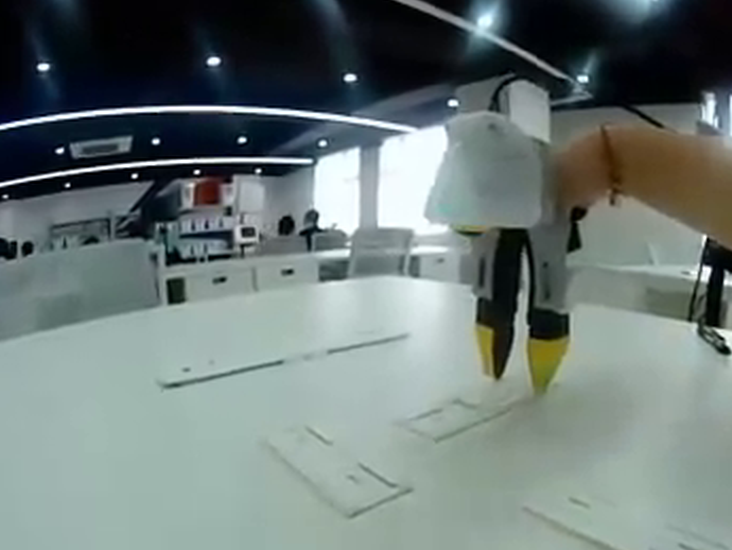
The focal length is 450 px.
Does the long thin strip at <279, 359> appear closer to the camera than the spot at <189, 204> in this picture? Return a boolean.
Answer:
true
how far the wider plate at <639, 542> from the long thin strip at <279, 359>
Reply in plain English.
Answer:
The Euclidean distance from the wider plate at <639, 542> to the long thin strip at <279, 359> measures 392 mm.
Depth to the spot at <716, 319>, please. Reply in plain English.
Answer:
The estimated depth of the spot at <716, 319> from the camera is 745 mm.
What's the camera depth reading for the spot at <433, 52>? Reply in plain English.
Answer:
From the viewpoint of this photo, the spot at <433, 52> is 4006 mm away.
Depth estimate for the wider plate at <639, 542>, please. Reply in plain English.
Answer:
The estimated depth of the wider plate at <639, 542> from the camera is 145 mm.
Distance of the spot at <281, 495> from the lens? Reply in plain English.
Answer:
From the viewpoint of this photo, the spot at <281, 495> is 210 mm away.
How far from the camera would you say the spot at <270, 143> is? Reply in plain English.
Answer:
Looking through the camera, the spot at <270, 143> is about 6496 mm away.
